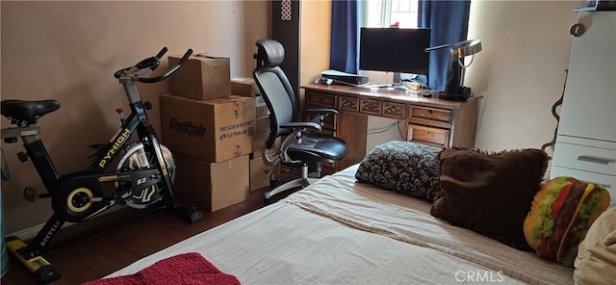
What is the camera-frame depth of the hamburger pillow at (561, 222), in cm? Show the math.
Edges: (587, 181), (540, 257)
Real size parallel to the image plane ≈ 30.2 cm
Apparent size = sqrt((587 - 540)^2 + (257 - 181)^2) = 89 px
Focal length ≈ 420 px
Distance from the camera = focal length * real size / apparent size = 420 * 30.2 / 89 = 142.5 cm
